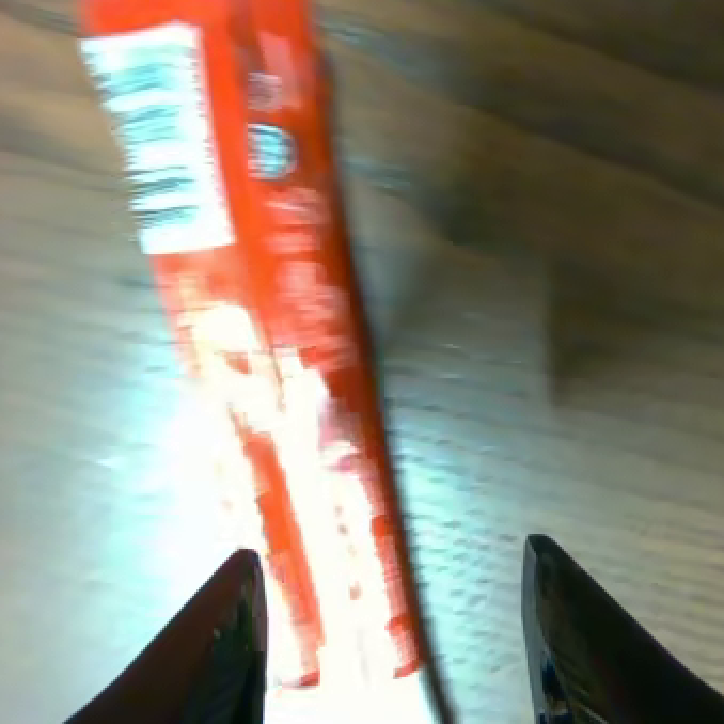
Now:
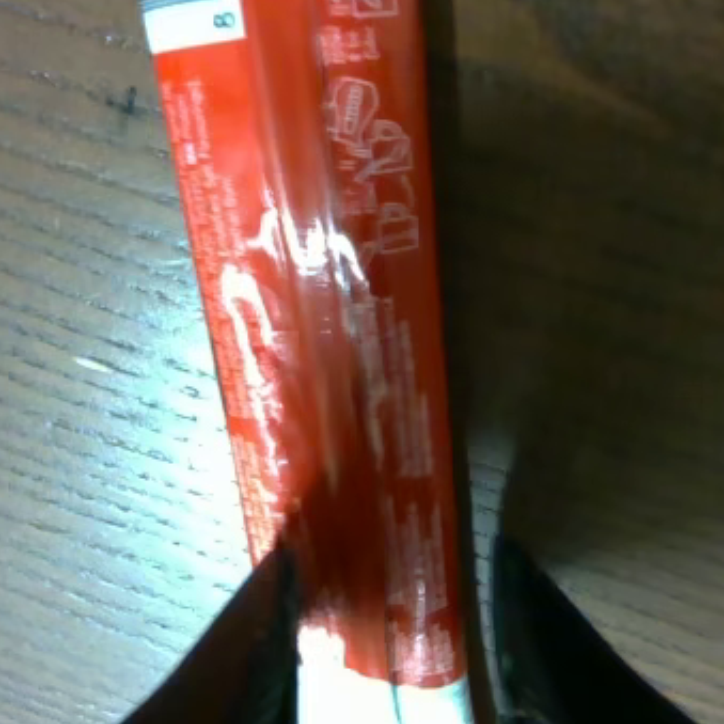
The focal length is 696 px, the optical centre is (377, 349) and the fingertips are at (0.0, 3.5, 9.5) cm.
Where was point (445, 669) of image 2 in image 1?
[403, 665]
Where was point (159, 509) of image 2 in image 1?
[175, 565]
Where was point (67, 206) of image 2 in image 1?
[95, 351]
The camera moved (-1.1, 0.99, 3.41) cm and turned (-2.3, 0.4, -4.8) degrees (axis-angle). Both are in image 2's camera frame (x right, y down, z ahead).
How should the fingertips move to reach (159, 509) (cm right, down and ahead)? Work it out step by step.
In image 1: (175, 565)
Lens distortion: small
Without the rotation = (175, 565) rotated by (2.3, -0.4, 4.8) degrees = (156, 518)
Disparity in y = 518 − 509 = 9 px, too small to triangulate
Depth ≈ 10.3 cm
Right of the camera = (x − centre x) × depth ÷ focal length = (159 − 377) × 10.3 ÷ 696 = -3.2 cm
Down from the camera = (y − centre y) × depth ÷ focal length = (509 − 349) × 10.3 ÷ 696 = 2.4 cm
Offset = (right, down, depth) − fingertips = (-3.2, 2.4, 10.3) − (0.0, 3.5, 9.5) = (-3.2, -1.1, 0.8) cm
Between the fingers? maybe
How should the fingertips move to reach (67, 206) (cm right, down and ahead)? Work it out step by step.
In image 1: (95, 351)
Lens distortion: small
Without the rotation = (95, 351) rotated by (2.3, -0.4, 4.8) degrees = (91, 299)
Disparity in y = 299 − 206 = 93 px
Pixels from centre = 299 − 349 = -50 px
Depth = (focal length × move down − pixels from centre × move ahead) ÷ disparity = (696 × 0.99 − (-50) × 3.41) ÷ 93 = (689.04 − (-170.5)) ÷ 93 = 859.54 ÷ 93 = 9.2 cm
Right of the camera = (x − centre x) × depth ÷ focal length = (67 − 377) × 9.2 ÷ 696 = -4.1 cm
Down from the camera = (y − centre y) × depth ÷ focal length = (206 − 349) × 9.2 ÷ 696 = -1.9 cm
Offset = (right, down, depth) − fingertips = (-4.1, -1.9, 9.2) − (0.0, 3.5, 9.5) = (-4.1, -5.4, -0.3) cm
Between the fingers? no
